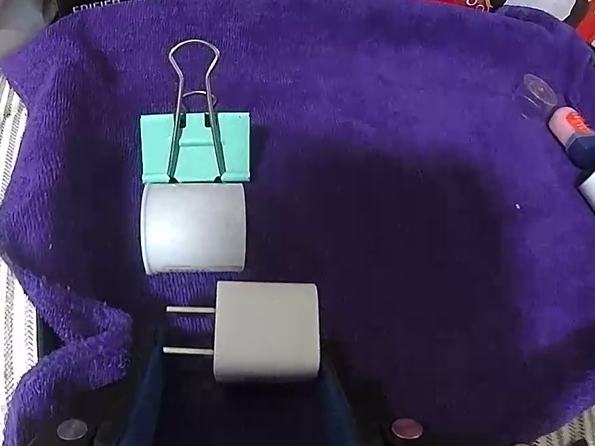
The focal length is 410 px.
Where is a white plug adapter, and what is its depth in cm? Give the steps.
Pixel: (267, 341)
Endpoints: (241, 282), (241, 381)
Span in pixels = 381 - 282 = 99 px
Physical span ~ 2.7 cm
Depth = focal length * physical span / span in pixels = 410 * 2.7 / 99 = 11.2 cm
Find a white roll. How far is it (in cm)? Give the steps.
Pixel: (194, 230)
Endpoints: (140, 229), (246, 229)
Span in pixels = 246 - 140 = 106 px
Physical span ~ 3.1 cm
Depth = focal length * physical span / span in pixels = 410 * 3.1 / 106 = 12.0 cm
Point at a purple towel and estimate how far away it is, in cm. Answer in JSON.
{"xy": [412, 211], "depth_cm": 15.5}
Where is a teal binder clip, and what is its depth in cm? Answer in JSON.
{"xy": [196, 145], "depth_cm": 14.8}
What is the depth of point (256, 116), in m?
0.173
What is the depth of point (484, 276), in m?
0.143
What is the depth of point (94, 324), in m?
0.104
